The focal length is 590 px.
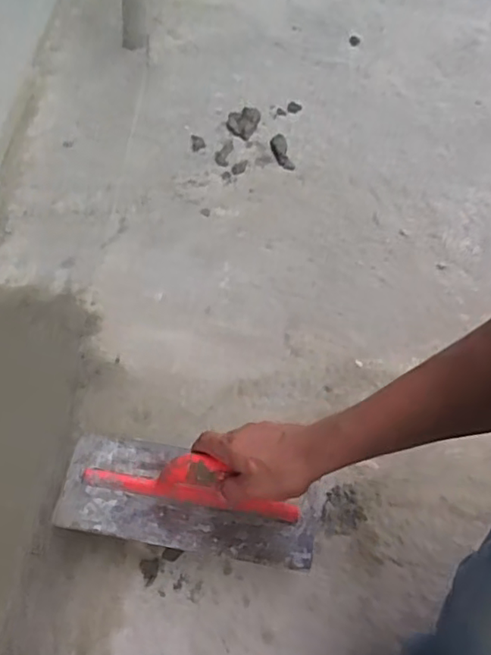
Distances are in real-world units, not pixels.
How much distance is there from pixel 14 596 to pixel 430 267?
0.801 m

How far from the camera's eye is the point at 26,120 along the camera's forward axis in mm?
1128

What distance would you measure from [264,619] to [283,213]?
2.198ft

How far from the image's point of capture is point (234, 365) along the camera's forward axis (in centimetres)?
84.4

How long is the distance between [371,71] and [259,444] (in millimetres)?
1049

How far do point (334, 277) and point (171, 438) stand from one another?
38.3 cm

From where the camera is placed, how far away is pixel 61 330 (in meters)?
0.842

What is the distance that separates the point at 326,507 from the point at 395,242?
0.505m

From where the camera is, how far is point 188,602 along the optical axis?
605 millimetres

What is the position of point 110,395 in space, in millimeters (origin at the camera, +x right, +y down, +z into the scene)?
(-183, 98, 783)

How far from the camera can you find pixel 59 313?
2.829 ft

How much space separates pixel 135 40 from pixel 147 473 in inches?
36.89

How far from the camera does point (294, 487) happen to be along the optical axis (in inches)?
19.78

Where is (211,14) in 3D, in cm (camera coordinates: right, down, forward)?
(-8.4, -58.7, 143.7)

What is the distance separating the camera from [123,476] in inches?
23.98

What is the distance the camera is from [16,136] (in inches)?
43.16

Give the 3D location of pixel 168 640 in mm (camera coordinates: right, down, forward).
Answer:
(-83, 340, 570)

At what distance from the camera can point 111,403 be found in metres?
0.776

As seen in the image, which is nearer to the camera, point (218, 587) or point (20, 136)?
point (218, 587)
